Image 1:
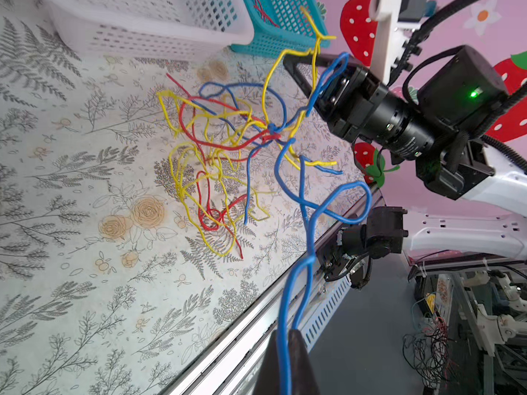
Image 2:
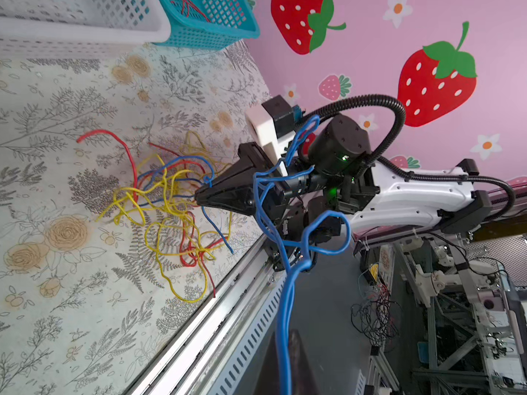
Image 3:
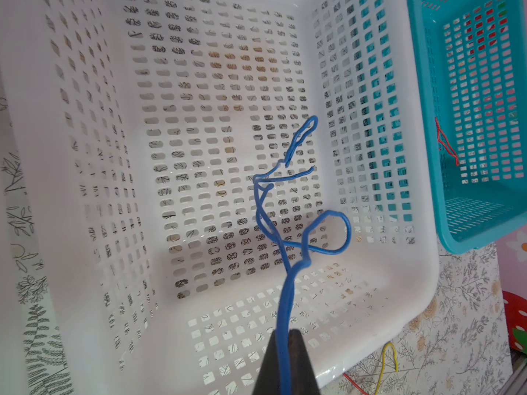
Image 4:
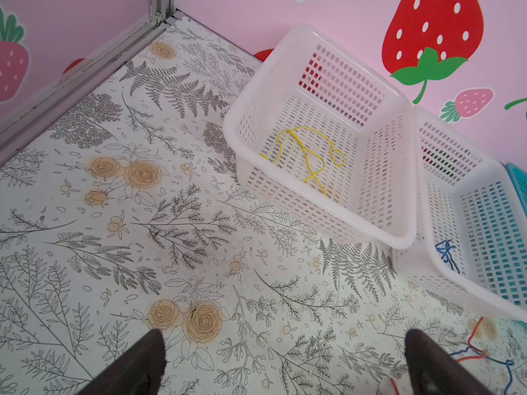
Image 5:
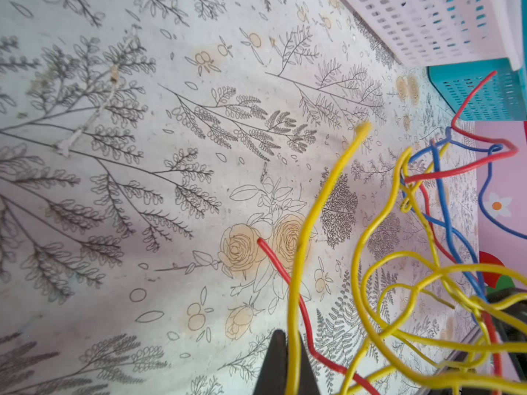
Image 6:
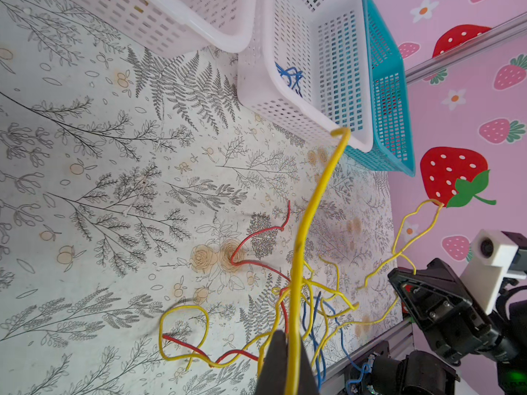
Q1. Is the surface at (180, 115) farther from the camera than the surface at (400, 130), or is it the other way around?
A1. surface at (400, 130)

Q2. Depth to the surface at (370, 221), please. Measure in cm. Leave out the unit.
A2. 62

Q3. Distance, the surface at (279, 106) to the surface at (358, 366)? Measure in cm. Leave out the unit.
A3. 48

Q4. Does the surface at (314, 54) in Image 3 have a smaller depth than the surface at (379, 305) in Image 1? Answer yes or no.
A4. Yes

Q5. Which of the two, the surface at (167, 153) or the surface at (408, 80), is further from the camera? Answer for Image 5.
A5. surface at (408, 80)

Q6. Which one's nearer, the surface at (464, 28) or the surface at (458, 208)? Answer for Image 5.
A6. surface at (464, 28)

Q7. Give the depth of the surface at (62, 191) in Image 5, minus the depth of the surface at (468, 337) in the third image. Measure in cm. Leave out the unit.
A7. -30

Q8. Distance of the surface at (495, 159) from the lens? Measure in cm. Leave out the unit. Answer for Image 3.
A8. 35

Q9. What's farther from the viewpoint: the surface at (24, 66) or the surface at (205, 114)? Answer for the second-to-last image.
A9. surface at (205, 114)

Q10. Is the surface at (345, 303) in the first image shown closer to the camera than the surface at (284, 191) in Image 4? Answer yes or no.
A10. No

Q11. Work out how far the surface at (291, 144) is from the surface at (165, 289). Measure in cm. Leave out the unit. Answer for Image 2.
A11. 26

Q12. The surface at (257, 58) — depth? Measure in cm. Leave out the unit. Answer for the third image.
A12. 26

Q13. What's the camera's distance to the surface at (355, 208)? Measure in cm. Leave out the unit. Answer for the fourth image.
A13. 41

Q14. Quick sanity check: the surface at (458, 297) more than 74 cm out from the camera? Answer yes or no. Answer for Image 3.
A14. No

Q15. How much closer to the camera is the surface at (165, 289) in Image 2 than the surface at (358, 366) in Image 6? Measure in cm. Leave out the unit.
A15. 10

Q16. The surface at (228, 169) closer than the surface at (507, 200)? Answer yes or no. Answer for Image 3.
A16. Yes

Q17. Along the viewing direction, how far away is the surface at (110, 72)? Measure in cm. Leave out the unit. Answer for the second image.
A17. 42

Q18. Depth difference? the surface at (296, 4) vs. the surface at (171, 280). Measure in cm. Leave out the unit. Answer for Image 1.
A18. 27

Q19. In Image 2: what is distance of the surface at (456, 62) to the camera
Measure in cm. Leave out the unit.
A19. 54

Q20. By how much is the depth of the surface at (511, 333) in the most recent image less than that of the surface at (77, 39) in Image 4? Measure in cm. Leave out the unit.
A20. 14

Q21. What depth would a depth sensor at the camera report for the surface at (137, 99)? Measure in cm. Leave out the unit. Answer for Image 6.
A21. 27

